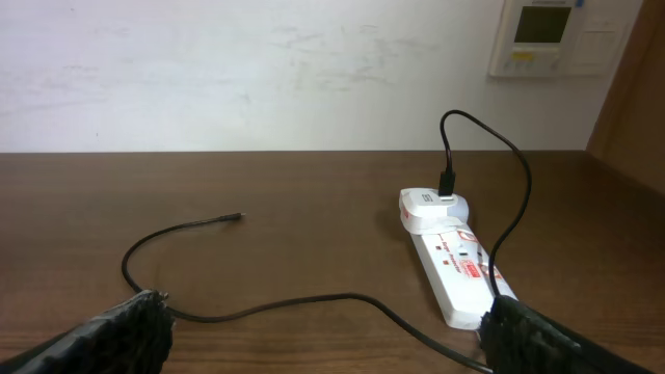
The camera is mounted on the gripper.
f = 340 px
How far must I translate sideways so my jaws align with the white adapter at (434,216)?
a) right 0.111 meters
b) left 0.111 meters
a
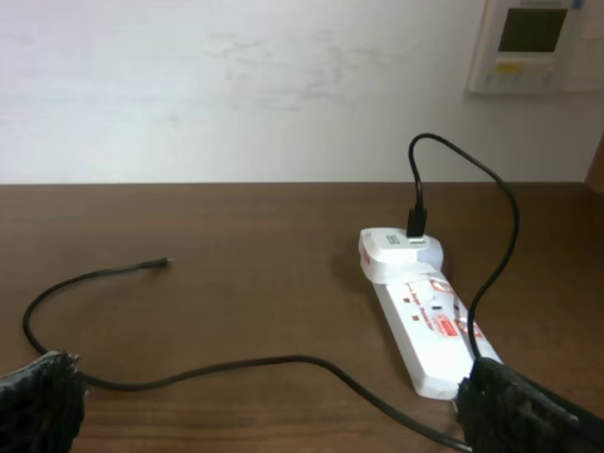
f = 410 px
How far must I translate sideways so my jaws align with the white adapter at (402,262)?
a) left 0.111 meters
b) right 0.111 meters
b
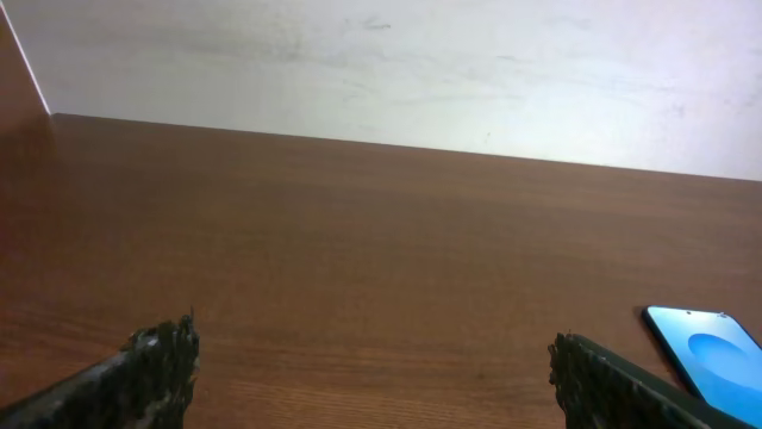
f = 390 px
How far must I translate sideways so my jaws align with the phone?
a) right 0.263 meters
b) left 0.263 meters
a
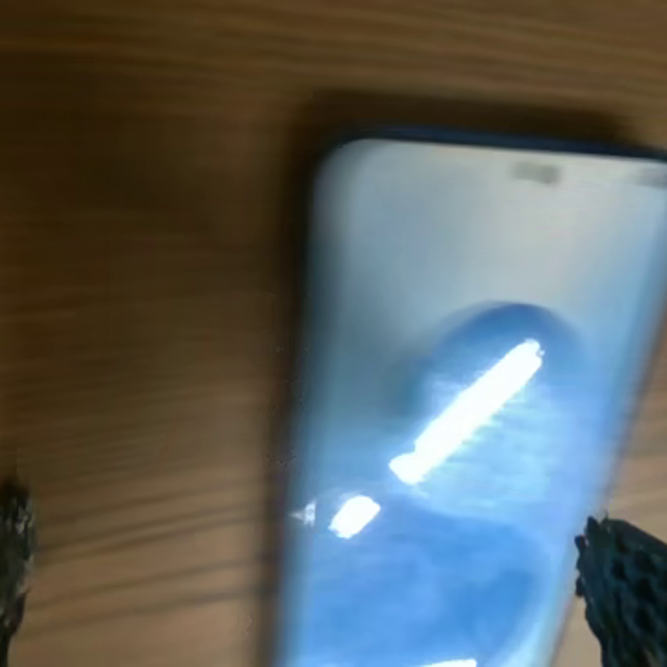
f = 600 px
How far must I translate sideways so my jaws align with the phone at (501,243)?
a) right 0.034 meters
b) left 0.034 meters
a
